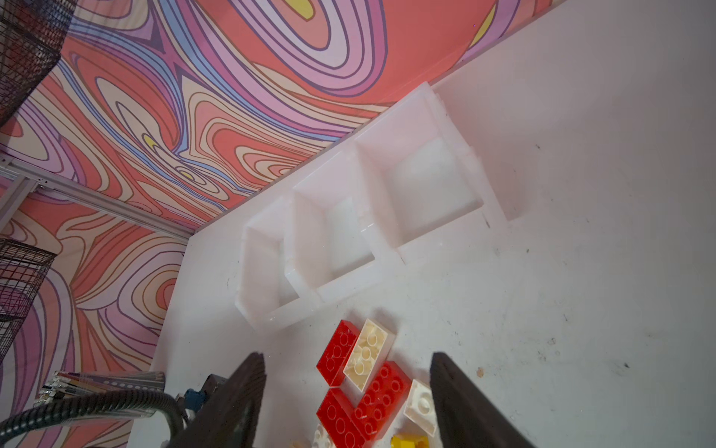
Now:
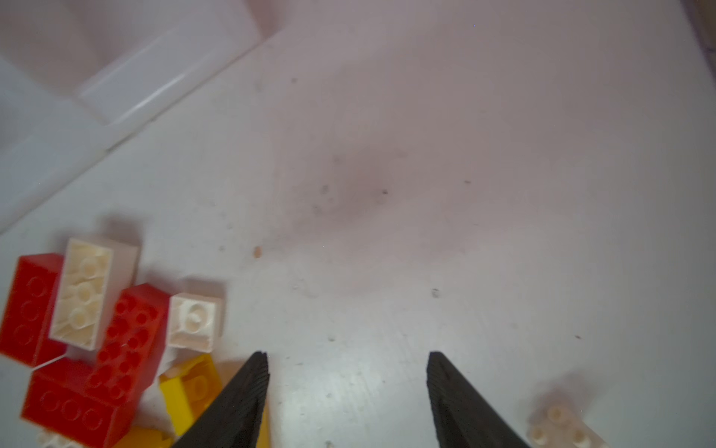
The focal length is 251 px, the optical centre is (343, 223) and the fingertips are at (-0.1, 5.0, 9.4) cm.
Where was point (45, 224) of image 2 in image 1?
[350, 304]
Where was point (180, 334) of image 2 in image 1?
[411, 409]
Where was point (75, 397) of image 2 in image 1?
[345, 418]
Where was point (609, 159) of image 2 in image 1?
out of view
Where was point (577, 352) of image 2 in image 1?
out of view
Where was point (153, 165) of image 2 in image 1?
[414, 286]
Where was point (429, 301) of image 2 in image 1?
out of view
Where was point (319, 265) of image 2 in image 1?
[540, 409]
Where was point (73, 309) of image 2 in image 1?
[358, 360]
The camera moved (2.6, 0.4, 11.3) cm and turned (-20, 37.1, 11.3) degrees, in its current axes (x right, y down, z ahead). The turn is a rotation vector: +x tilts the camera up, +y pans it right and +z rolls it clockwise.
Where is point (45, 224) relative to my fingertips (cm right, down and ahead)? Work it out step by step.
Match in image 1: (350, 304)
Lens distortion: small
Without the rotation = (350, 304) rotated by (20, -37.1, -11.3) degrees = (179, 233)
Parallax in x = 179 − 45 = 134 px
Pixels from centre = 179 − 343 = -164 px
Depth = (focal length × move right − pixels from centre × move ahead) ÷ parallax = (251 × 2.6 − (-164) × 11.3) ÷ 134 = (652.6 − (-1853.2)) ÷ 134 = 2505.8 ÷ 134 = 18.7 cm
Right of the camera = (x − centre x) × depth ÷ focal length = (45 − 343) × 18.7 ÷ 251 = -22.2 cm
Down from the camera = (y − centre y) × depth ÷ focal length = (224 − 223) × 18.7 ÷ 251 = 0.1 cm
Offset = (right, down, depth) − fingertips = (-22.2, 0.1, 18.7) − (-0.1, 5.0, 9.4) = (-22.1, -4.9, 9.3) cm
Between the fingers? no
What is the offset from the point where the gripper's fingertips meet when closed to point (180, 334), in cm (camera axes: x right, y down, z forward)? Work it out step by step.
Match in image 1: (411, 409)
Lens distortion: small
Without the rotation = (411, 409) rotated by (20, -37.1, -11.3) degrees = (267, 298)
Parallax in x = 267 − 180 = 87 px
Pixels from centre = 267 − 343 = -76 px
Depth = (focal length × move right − pixels from centre × move ahead) ÷ parallax = (251 × 2.6 − (-76) × 11.3) ÷ 87 = (652.6 − (-858.8)) ÷ 87 = 1511.4 ÷ 87 = 17.4 cm
Right of the camera ≈ -11.3 cm
Down from the camera ≈ 7.2 cm
Offset = (right, down, depth) − fingertips = (-11.3, 7.2, 17.4) − (-0.1, 5.0, 9.4) = (-11.2, 2.2, 8.0) cm
Between the fingers? no
